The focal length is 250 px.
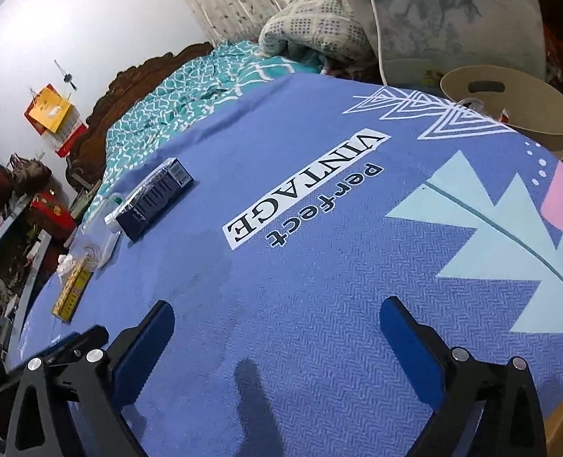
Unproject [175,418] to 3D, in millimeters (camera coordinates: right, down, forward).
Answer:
(-68, 122, 115)

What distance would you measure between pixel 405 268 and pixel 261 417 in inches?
4.32

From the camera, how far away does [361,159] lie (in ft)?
0.650

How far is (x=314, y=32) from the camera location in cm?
47.1

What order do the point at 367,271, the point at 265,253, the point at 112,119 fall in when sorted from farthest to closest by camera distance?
the point at 112,119 → the point at 265,253 → the point at 367,271

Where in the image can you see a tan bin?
(520, 105)

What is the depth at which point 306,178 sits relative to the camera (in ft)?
0.697

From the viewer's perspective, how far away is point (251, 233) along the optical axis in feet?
0.648

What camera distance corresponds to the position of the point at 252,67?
2.337 ft

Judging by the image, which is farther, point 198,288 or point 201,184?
point 201,184

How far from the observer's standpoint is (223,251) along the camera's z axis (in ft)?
0.656

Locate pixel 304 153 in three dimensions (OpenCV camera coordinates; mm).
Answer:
(24, -76, 245)

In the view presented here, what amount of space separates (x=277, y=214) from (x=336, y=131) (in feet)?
0.400

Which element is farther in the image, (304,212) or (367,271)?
(304,212)

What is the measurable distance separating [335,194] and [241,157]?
0.173 m

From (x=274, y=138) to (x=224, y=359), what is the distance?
0.262 metres

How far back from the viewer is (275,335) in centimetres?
13.2

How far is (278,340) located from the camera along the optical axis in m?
0.129

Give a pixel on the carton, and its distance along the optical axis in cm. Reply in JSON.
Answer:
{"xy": [157, 196], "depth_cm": 30.2}
